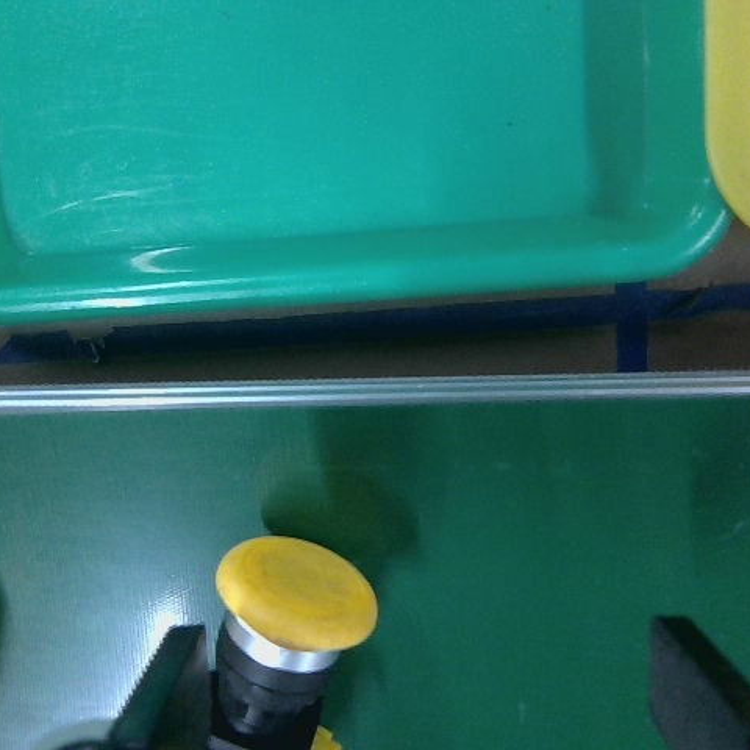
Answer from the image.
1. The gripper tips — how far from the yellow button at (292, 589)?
3.3 cm
